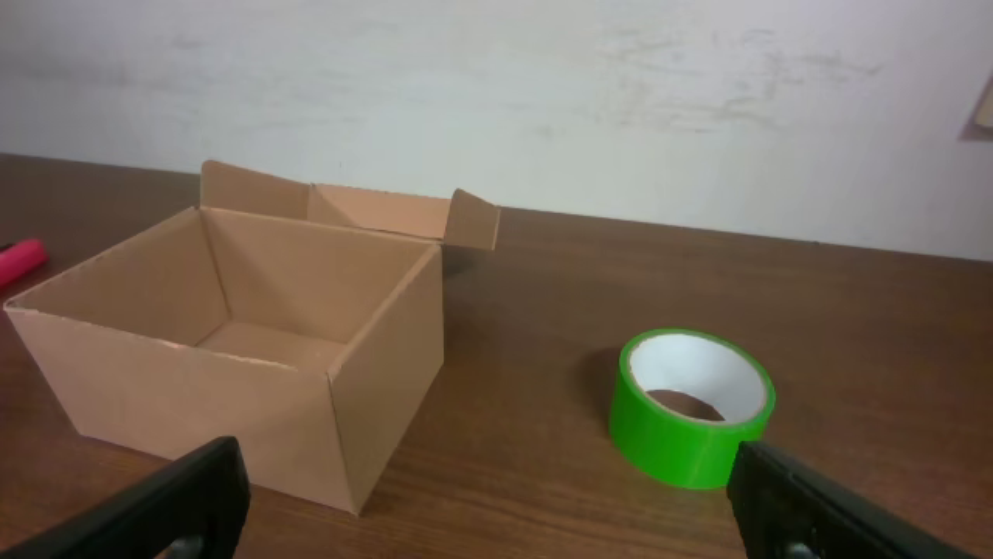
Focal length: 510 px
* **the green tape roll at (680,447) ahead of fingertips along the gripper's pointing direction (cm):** 14
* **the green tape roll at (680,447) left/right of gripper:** right
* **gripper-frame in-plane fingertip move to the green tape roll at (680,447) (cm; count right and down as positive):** (10, 13)
